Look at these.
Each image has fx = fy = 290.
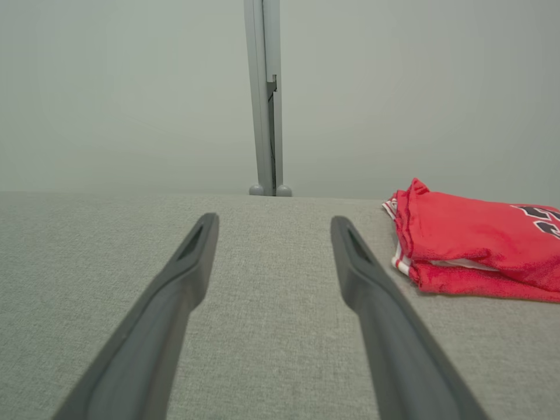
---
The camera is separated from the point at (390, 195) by 27.1 inches.
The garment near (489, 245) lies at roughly 9.9 inches from the camera.
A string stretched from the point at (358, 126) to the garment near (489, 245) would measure 16.8 inches.
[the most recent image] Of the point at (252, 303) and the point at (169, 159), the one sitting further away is the point at (169, 159).
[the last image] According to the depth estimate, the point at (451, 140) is 23.7 inches from the camera.
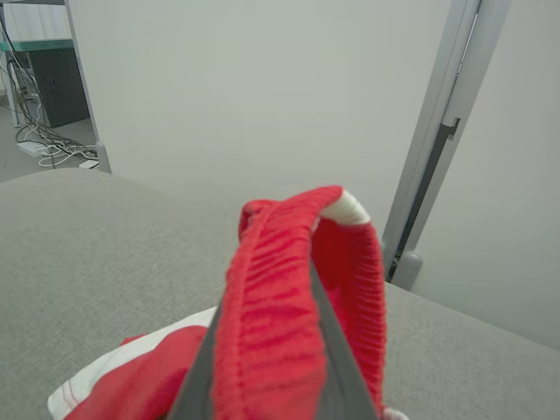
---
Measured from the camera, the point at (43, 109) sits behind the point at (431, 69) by 49.5 inches.
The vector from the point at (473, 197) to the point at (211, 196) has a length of 24.0 inches.
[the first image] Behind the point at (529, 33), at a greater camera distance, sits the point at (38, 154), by 11.4 inches.
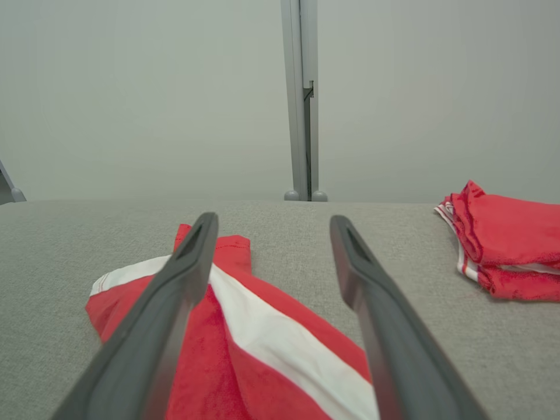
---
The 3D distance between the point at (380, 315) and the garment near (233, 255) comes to 8.2 inches.
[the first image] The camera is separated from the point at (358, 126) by 24.4 inches.
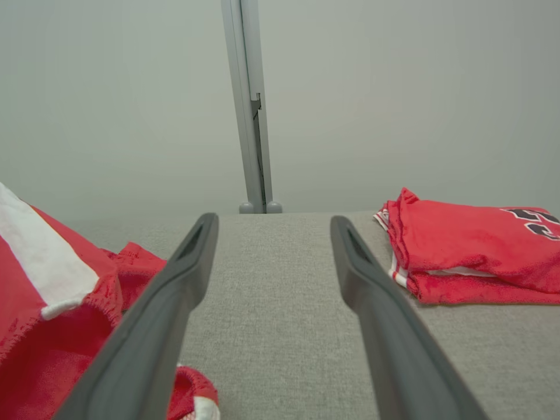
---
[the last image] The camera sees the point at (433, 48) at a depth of 20.9 inches.
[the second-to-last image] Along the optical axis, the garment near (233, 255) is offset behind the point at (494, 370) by 3.3 inches.
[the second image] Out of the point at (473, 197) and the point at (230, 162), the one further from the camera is the point at (230, 162).
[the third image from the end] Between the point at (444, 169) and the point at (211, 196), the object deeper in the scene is the point at (211, 196).
